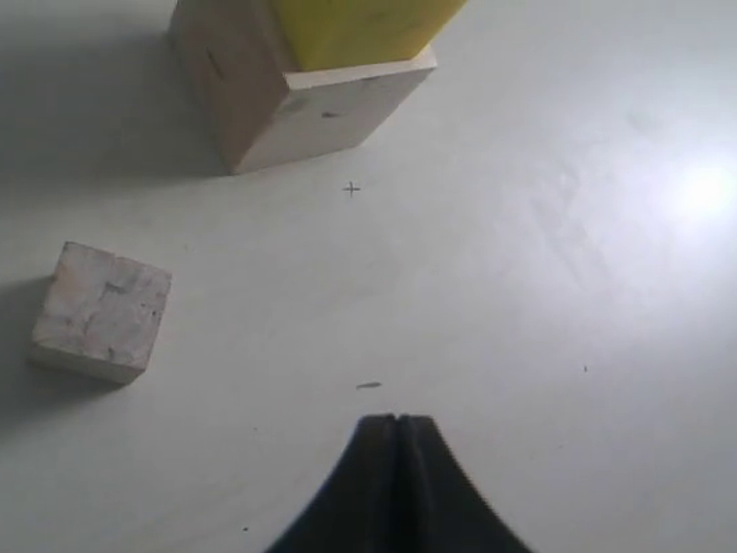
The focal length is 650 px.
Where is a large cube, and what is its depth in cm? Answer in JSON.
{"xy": [275, 113], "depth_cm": 27.0}
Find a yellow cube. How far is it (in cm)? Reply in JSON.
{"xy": [332, 33], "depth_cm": 24.0}
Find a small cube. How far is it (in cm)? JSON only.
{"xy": [103, 307], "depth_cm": 23.6}
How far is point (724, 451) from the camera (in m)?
0.441
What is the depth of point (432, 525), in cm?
8.0
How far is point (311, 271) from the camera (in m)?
0.326
